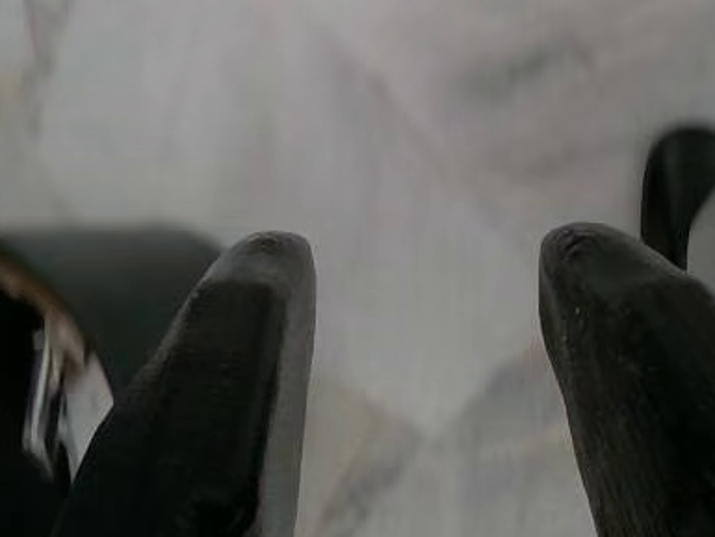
Input: Say the depth of the spot at pixel (290,523). Tell me briefly.
Output: Looking through the camera, the spot at pixel (290,523) is about 79 millimeters away.
Input: Say the depth of the spot at pixel (539,43). Tell me briefly.
Output: Looking through the camera, the spot at pixel (539,43) is about 607 millimeters away.
Input: Say the depth of the spot at pixel (47,134). Tell me briefly.
Output: Looking through the camera, the spot at pixel (47,134) is about 748 millimeters away.
Input: Say the depth of the spot at pixel (606,485). Tell me briefly.
Output: Looking through the camera, the spot at pixel (606,485) is about 79 millimeters away.
